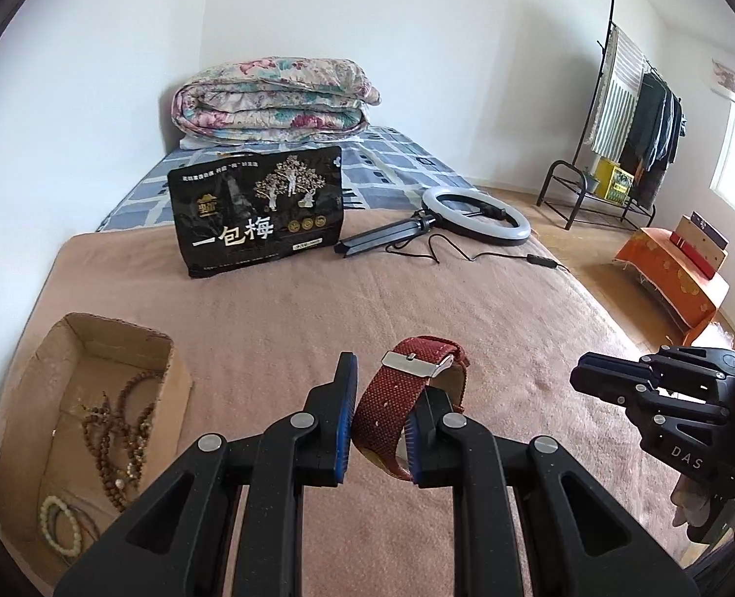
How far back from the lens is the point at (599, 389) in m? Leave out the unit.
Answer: 0.13
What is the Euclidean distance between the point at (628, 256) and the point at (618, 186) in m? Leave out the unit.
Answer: 0.75
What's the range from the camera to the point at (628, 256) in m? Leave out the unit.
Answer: 1.21
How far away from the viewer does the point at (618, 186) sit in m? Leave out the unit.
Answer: 1.51
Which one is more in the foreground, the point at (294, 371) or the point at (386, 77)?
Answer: point at (294, 371)
